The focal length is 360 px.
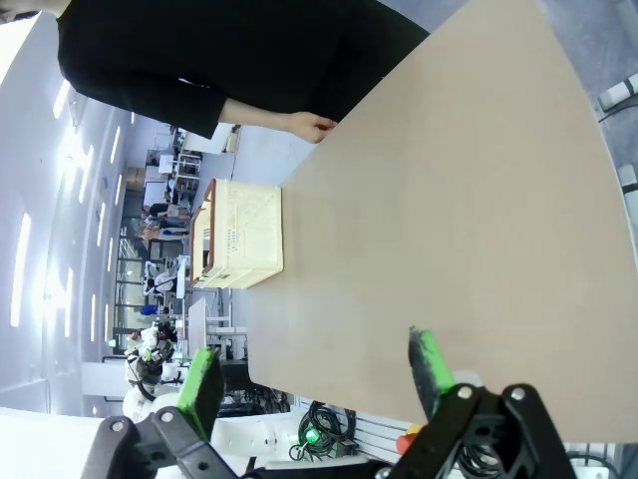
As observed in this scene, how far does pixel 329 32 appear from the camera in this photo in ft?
2.04

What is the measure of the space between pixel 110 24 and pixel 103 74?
0.11 metres

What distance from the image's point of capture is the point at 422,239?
20.43 inches

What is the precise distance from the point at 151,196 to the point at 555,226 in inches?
211.95

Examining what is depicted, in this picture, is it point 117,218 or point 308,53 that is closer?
point 308,53

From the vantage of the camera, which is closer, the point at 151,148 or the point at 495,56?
the point at 495,56

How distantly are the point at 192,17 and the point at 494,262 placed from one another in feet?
2.06

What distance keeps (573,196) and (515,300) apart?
0.457 feet

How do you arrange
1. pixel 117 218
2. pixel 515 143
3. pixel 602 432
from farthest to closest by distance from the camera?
pixel 117 218 > pixel 515 143 > pixel 602 432

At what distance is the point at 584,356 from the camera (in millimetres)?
293

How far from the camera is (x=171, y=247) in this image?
4.98 meters

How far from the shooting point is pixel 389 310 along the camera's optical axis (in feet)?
1.88

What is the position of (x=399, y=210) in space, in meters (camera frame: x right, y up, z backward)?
(0.137, 0.065, -0.568)

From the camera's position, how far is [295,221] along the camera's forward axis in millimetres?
935

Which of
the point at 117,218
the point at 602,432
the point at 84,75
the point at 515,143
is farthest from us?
the point at 117,218

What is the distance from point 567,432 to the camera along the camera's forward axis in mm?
291

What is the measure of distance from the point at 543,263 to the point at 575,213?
6.9cm

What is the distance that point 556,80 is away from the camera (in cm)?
30.9

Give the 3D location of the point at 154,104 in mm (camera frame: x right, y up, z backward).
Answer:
(-316, 290, -634)

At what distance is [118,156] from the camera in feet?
15.81

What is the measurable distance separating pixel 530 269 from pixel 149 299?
522.9cm

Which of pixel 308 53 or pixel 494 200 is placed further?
pixel 308 53

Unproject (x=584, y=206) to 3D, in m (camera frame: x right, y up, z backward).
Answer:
(0.287, 0.047, -0.309)
